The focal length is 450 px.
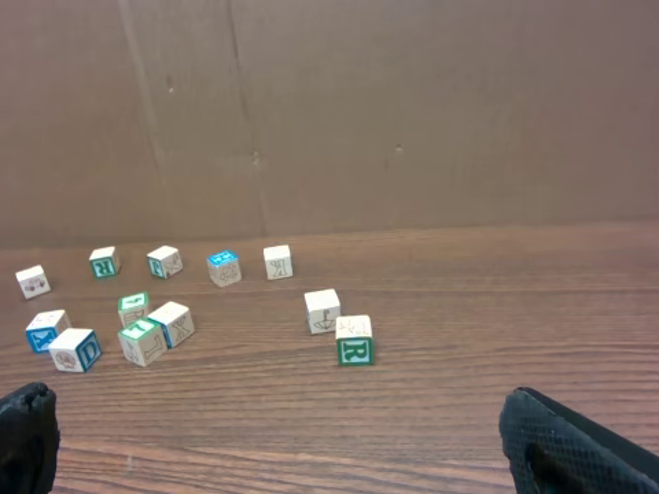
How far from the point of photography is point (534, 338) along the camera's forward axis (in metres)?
0.402

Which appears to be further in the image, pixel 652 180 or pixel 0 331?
pixel 652 180

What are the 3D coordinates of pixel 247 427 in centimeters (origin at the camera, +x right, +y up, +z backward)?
(-6.2, -13.7, -33.3)

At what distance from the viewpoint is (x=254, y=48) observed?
555 millimetres

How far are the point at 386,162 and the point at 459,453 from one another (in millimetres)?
390

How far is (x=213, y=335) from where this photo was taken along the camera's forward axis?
44.3cm

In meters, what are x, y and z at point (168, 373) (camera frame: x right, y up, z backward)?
(-0.147, -0.115, -0.393)

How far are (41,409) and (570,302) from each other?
1.511 ft

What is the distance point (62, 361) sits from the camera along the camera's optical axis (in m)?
0.399

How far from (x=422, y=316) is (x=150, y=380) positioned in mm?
262

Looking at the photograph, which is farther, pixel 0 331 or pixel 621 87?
pixel 621 87

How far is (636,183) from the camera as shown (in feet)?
1.910

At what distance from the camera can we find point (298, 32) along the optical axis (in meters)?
0.542

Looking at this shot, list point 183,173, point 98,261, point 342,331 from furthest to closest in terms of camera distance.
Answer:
point 183,173
point 98,261
point 342,331

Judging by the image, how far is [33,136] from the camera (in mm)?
643

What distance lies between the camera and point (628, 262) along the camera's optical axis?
1.641 ft

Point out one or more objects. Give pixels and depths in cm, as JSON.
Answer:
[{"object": "brown cardboard wall", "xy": [405, 111], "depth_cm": 57.2}]

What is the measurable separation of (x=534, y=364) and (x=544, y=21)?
1.261 ft
